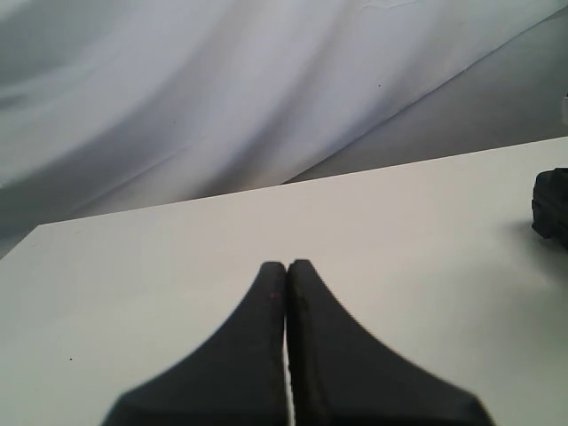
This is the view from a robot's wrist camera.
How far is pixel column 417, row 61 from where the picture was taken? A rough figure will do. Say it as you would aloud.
ninety-one centimetres
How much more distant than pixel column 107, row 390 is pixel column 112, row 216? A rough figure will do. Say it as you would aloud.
thirty-five centimetres
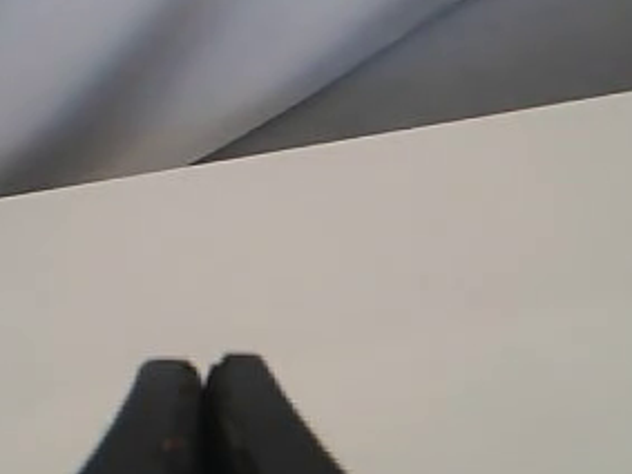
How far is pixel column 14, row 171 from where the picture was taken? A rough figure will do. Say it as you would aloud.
ninety-nine centimetres
